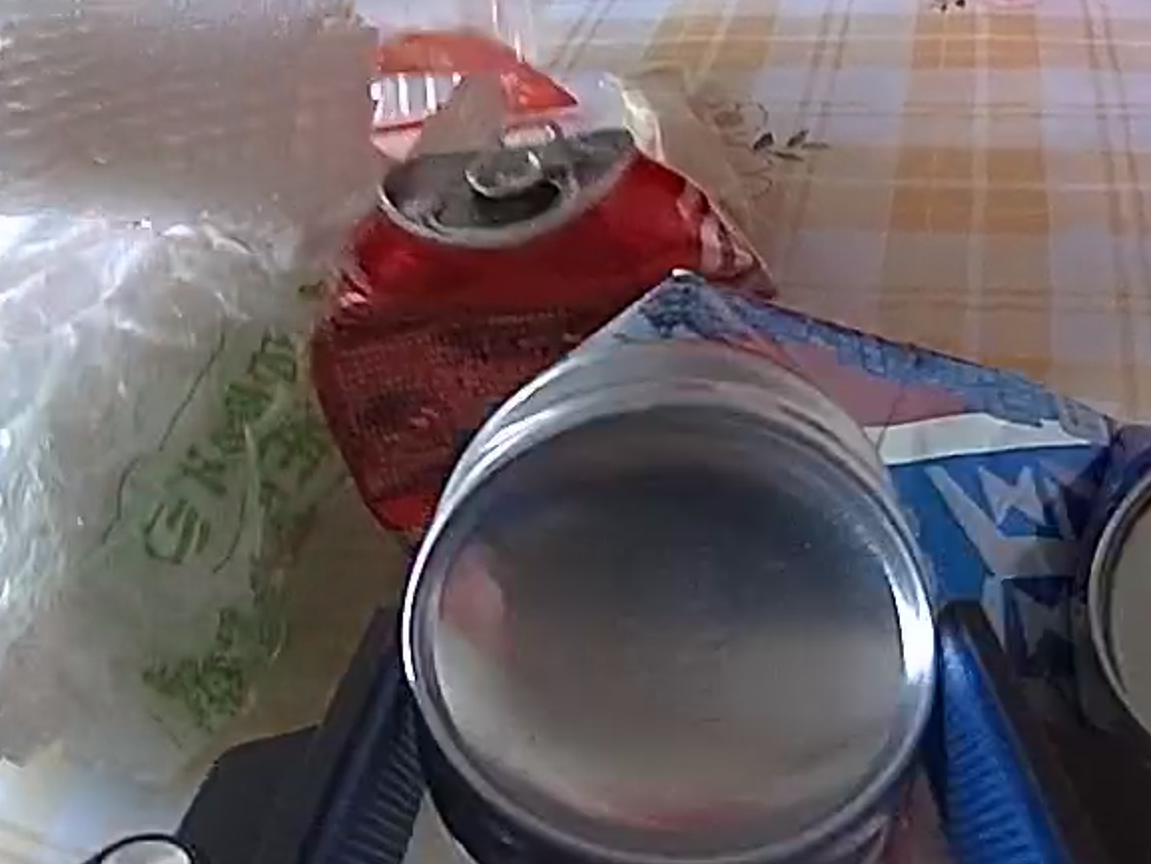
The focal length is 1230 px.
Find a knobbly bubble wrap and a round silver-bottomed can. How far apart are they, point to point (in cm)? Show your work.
Knobbly bubble wrap: at (140, 106), depth: about 27.0 cm
Round silver-bottomed can: at (669, 635), depth: about 11.0 cm
Difference in the image plane: about 15.1 cm
Depth difference = 27.0 - 11.0 = 16.0 cm
Straight-line distance = sqrt(difference in the image plane^2 + depth difference^2) = sqrt(15.1^2 + 16.0^2) = 22.0 cm
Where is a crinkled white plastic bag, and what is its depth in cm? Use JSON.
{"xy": [60, 535], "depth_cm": 22.0}
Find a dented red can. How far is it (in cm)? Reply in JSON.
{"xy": [509, 296], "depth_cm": 23.3}
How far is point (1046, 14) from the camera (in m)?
0.463
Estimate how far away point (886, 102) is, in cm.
42.5
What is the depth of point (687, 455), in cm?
11.5
